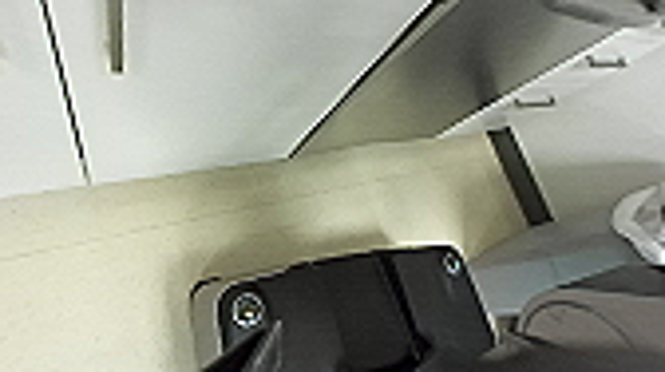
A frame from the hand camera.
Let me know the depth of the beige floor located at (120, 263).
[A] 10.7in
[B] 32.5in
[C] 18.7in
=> [B] 32.5in
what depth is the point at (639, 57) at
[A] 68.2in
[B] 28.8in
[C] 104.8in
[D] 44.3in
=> [D] 44.3in
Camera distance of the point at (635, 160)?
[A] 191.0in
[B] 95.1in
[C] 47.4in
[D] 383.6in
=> [C] 47.4in
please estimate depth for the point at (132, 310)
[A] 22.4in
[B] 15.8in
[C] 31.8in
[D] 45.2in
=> [C] 31.8in
